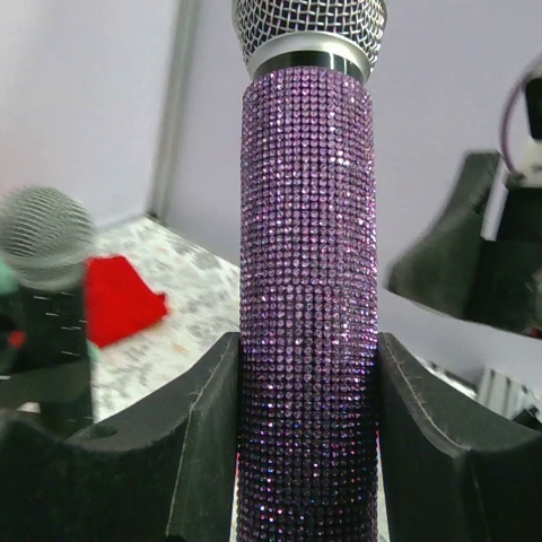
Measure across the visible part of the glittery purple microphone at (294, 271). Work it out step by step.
Physical size ≈ 3.6 cm
Endpoints: (241, 271), (376, 271)
Size in the image = 376 - 241 = 135 px
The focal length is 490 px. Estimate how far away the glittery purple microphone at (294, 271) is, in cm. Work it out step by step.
Depth = focal length * physical size / size in the image = 490 * 3.6 / 135 = 13.1 cm
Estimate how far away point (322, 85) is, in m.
0.132
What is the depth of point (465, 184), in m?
0.284
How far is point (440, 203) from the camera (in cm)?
79.9
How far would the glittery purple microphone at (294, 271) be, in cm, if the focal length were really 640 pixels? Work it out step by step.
Depth = focal length * physical size / size in the image = 640 * 3.6 / 135 = 17.1 cm
